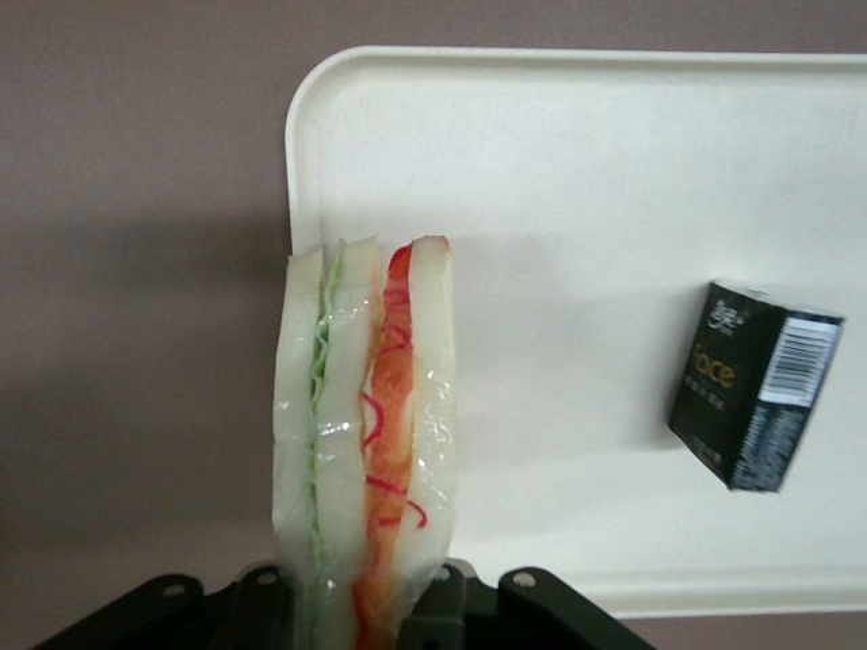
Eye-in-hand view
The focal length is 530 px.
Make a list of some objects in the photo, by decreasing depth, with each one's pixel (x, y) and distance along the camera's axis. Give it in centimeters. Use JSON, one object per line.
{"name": "white tray", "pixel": [587, 203], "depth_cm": 22.4}
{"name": "small black box", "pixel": [757, 363], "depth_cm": 19.4}

